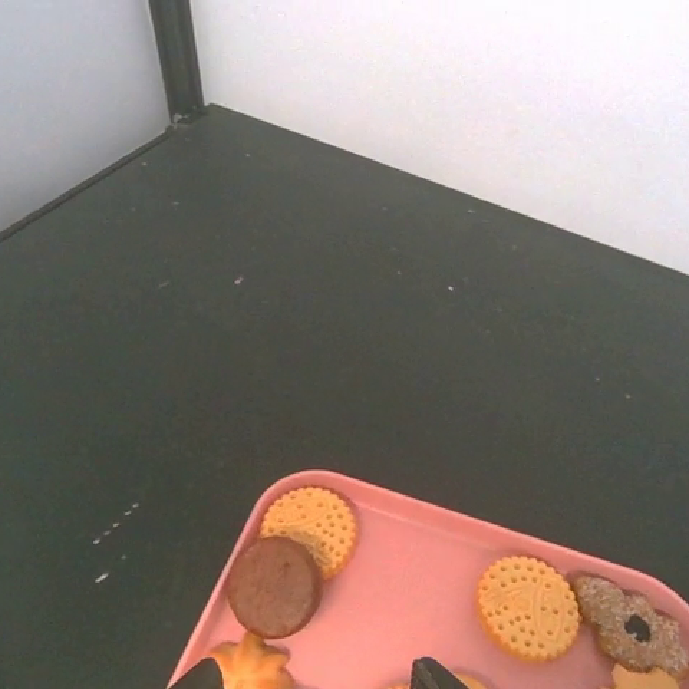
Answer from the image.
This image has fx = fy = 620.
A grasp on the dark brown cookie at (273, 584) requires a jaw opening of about 4.3 centimetres.
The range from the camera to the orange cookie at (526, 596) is 28.9 centimetres.
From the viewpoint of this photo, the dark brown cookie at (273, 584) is 28.2 centimetres away.
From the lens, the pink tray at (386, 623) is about 29.2 centimetres away.
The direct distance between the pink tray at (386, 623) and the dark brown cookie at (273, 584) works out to 5.8 centimetres.
